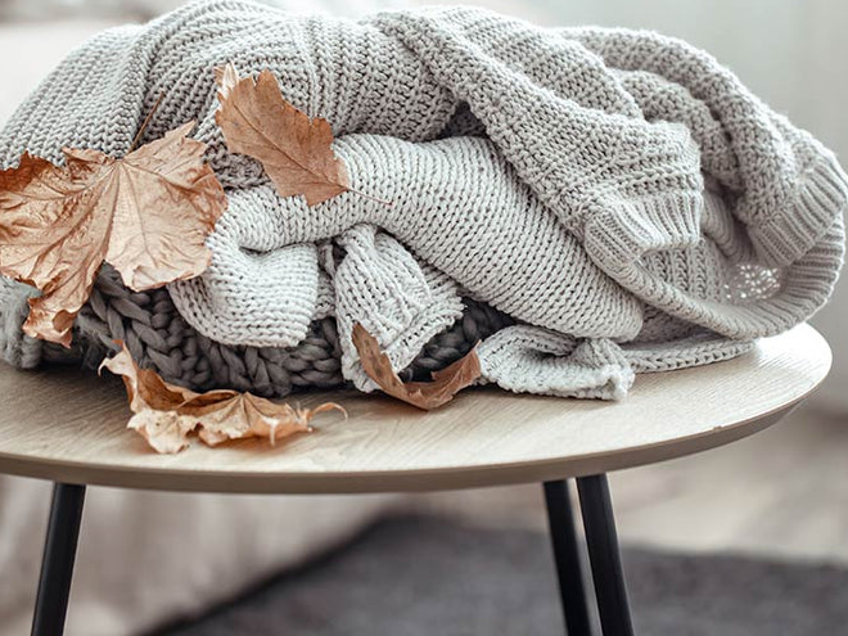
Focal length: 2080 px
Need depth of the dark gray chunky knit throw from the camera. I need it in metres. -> Around 1.093m.
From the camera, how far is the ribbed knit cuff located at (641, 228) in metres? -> Roughly 1.110m.
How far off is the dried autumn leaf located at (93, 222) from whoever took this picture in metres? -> About 1.071m from the camera.
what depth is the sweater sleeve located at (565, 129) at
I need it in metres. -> 1.134m from the camera.
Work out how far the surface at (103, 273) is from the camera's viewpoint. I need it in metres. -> I'd say 1.074m.
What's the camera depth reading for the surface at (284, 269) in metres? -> The camera is 1.091m from the surface at (284, 269).
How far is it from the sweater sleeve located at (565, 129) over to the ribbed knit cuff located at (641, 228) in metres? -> 0.070m
